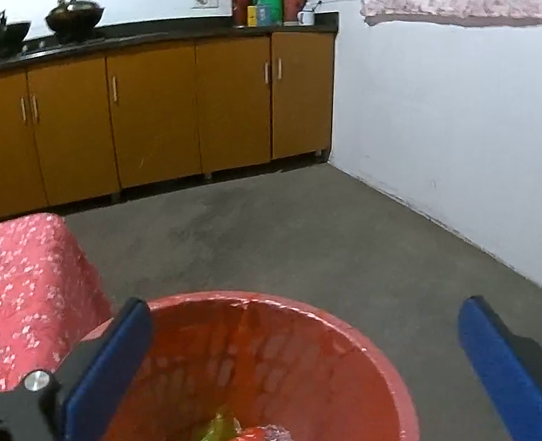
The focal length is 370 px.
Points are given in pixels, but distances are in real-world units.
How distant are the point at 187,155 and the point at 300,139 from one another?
24.50 inches

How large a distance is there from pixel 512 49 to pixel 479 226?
0.664 meters

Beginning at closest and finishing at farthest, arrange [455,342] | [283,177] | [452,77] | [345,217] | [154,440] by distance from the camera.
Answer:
[154,440], [455,342], [452,77], [345,217], [283,177]

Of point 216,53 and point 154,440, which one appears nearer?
point 154,440

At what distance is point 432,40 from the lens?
1224 mm

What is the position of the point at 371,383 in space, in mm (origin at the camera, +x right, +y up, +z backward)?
(79, -134, -276)

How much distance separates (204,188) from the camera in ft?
6.141

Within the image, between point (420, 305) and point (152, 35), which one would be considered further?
point (152, 35)

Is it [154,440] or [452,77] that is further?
[452,77]

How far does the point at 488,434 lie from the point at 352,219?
1047mm

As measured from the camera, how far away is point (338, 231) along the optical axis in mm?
1460

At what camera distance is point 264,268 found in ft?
4.103

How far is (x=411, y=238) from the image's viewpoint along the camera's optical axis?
4.515 feet

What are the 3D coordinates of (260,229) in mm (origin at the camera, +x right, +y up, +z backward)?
(-43, -35, -1492)

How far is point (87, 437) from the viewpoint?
0.069m

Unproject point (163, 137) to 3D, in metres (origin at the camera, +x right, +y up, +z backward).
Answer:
(-0.513, 0.386, -1.678)

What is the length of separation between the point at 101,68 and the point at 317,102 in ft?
3.708

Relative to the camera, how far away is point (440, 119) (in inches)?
51.52

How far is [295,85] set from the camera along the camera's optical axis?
6.005 feet

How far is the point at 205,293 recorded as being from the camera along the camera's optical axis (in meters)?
0.355

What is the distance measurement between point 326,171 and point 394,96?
64.1 cm

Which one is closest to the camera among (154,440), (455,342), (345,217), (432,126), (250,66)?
(154,440)

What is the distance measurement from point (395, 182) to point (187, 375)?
4.864 feet
